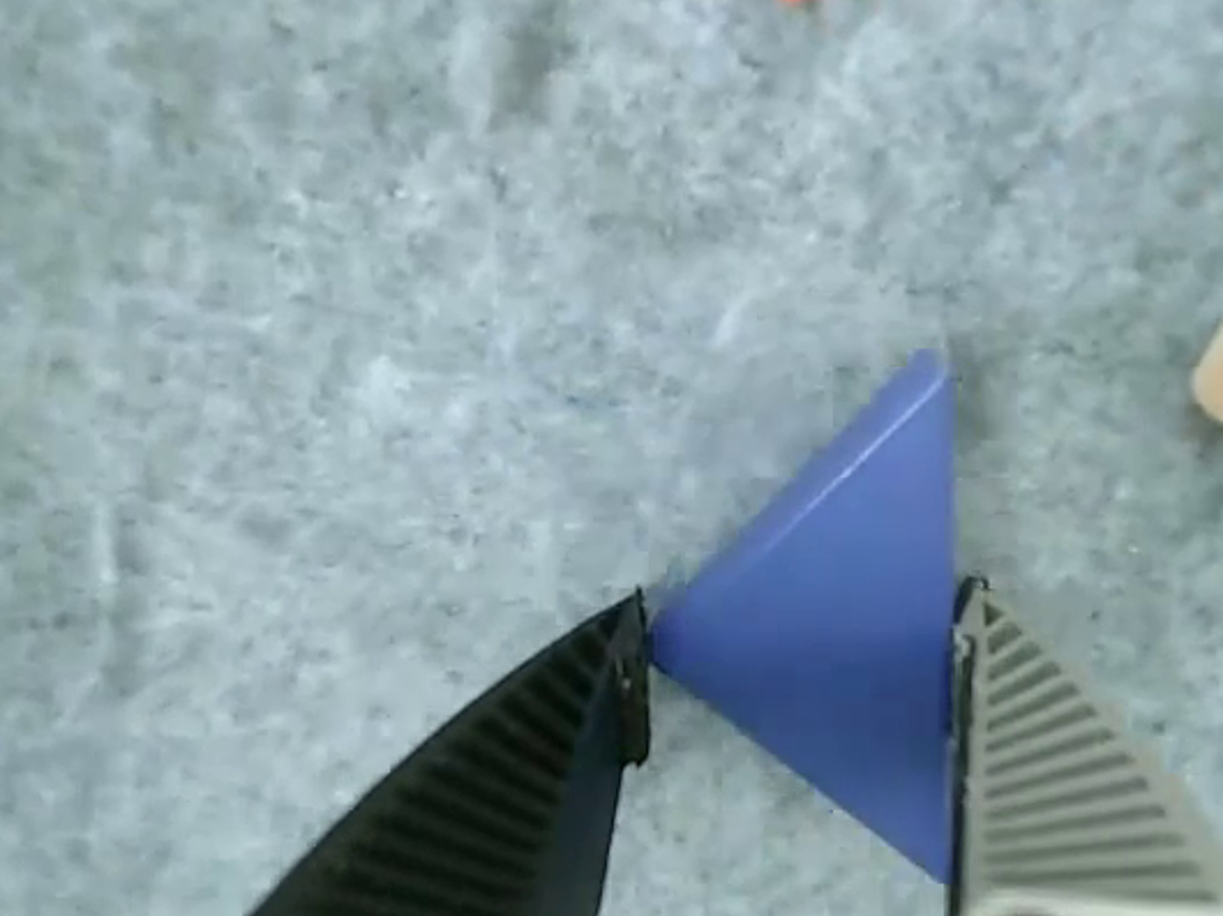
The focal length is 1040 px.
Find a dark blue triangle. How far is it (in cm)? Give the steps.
Location: (848, 617)
Edges: (661, 610), (954, 617)
Apparent size = √((954 − 661)² + (617 − 610)²) = 293 px
Physical size ≈ 3.3 cm
Distance = focal length × physical size ÷ apparent size = 1040 × 3.3 ÷ 293 = 11.7 cm
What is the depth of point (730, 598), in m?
0.117
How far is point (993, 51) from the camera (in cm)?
9.5
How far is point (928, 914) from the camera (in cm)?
15.8
